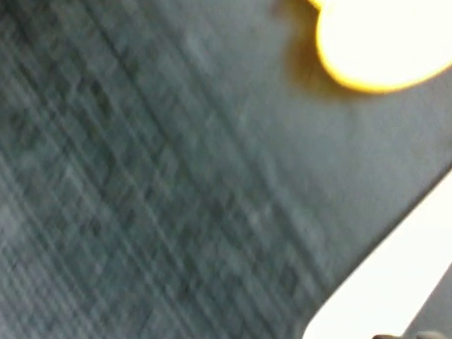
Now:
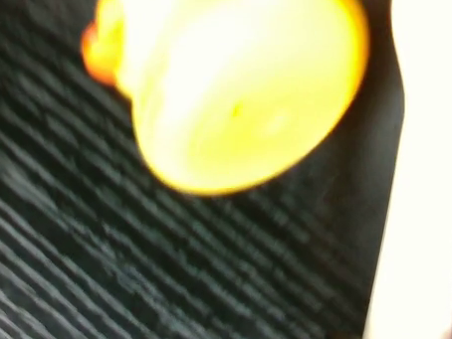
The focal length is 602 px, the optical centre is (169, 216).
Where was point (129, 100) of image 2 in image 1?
[292, 15]
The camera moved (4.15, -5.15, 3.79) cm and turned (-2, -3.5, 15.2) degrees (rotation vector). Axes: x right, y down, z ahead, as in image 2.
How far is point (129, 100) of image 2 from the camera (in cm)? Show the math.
Same point in image 1: (292, 15)
Lens distortion: small
With the camera's turn undone = (292, 15) rotated by (2, 3.5, -15.2) degrees = (271, -42)
Disparity in x = 271 - 129 = 142 px
Pixels from centre = 271 - 169 = 102 px
Depth = (focal length * move right - pixels from centre * move ahead) / disparity = (602 * 4.15 - 102 * 3.79) / 142 = (2498.3 - 386.58) / 142 = 2111.72 / 142 = 14.9 cm
